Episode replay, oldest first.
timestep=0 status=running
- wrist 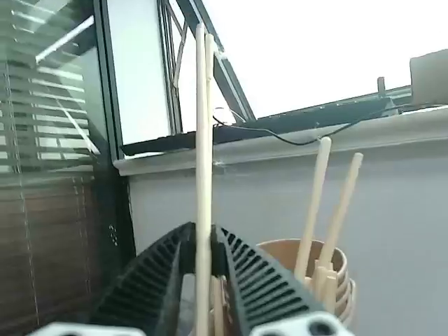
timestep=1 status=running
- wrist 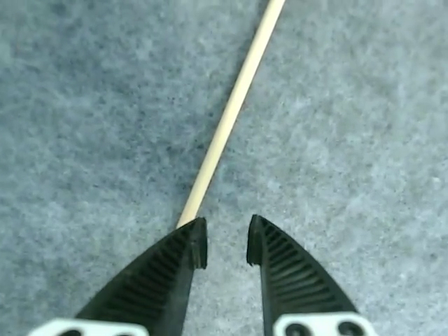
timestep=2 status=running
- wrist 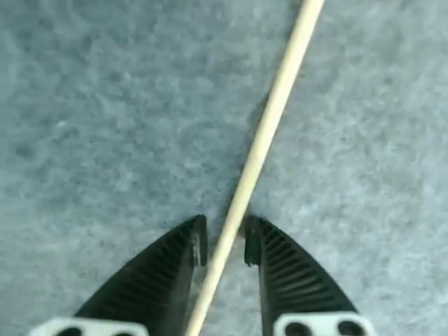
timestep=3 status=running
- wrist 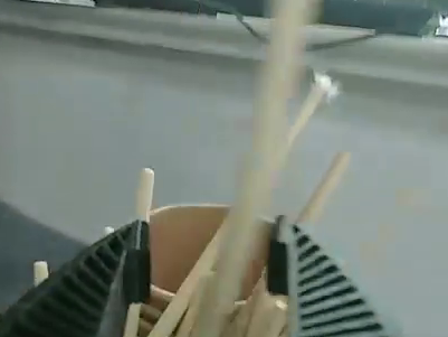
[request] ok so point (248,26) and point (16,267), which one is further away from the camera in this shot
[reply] point (16,267)
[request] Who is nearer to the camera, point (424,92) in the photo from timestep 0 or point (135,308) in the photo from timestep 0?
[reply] point (135,308) in the photo from timestep 0
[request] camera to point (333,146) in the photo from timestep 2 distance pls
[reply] about 10.9cm
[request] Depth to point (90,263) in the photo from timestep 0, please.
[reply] about 63.7cm
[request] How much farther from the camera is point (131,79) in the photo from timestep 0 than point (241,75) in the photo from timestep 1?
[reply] 65.8cm
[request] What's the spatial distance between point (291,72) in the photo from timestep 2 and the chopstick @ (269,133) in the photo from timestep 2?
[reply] about 2.0cm
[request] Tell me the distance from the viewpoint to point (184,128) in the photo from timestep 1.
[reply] about 12.8cm
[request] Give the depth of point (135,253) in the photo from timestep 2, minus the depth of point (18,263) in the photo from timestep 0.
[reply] -42.4cm
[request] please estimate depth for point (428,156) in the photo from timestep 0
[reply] about 33.9cm
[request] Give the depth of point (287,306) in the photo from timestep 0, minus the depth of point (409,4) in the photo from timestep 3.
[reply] -24.5cm
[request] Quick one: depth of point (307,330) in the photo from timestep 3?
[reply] about 8.9cm
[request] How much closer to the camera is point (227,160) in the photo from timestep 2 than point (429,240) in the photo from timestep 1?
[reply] 4.2cm
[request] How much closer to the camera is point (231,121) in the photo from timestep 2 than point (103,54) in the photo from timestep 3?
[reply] 38.9cm
